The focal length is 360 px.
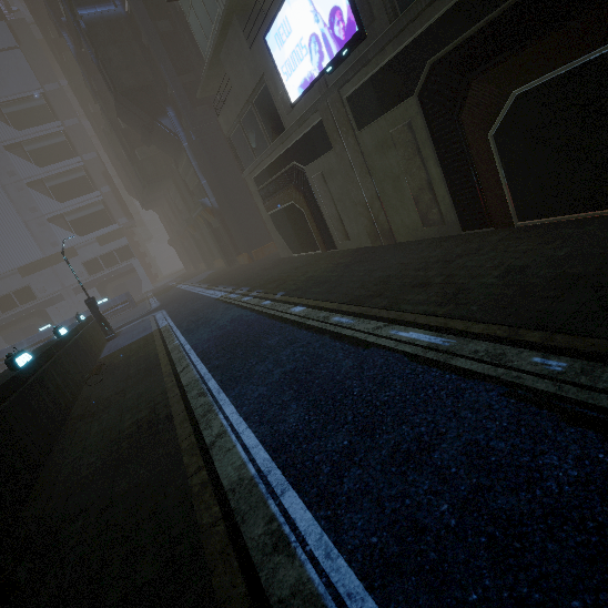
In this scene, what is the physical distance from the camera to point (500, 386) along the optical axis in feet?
14.3

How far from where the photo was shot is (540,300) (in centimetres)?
565

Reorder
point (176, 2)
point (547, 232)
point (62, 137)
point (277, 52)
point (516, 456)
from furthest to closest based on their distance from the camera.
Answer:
point (62, 137) > point (176, 2) > point (277, 52) > point (547, 232) > point (516, 456)

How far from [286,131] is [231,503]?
52.6 ft

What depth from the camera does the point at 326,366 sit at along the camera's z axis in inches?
269

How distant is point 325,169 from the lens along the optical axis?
15.6m

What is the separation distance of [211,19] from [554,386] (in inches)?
929

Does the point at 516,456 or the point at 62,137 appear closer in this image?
the point at 516,456

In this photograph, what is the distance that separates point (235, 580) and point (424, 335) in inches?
176

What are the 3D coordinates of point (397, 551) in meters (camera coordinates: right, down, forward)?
(0.80, 2.10, 3.13)

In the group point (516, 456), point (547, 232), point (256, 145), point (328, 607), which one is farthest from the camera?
point (256, 145)

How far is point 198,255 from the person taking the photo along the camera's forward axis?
181 feet

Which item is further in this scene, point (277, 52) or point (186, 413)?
point (277, 52)

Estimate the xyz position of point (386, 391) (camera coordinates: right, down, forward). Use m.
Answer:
(1.22, 1.27, 5.30)

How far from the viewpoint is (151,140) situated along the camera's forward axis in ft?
110

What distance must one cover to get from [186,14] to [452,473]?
27.4m

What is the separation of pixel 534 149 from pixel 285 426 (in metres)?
8.42

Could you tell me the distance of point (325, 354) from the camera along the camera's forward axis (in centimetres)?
737

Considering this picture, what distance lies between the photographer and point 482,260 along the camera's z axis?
8.33 meters

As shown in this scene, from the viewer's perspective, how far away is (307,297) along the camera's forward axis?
1196 centimetres

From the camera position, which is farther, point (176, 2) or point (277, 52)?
point (176, 2)

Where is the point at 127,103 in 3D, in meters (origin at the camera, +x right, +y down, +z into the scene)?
(-15.27, -17.33, 29.92)

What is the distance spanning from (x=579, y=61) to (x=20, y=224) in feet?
231
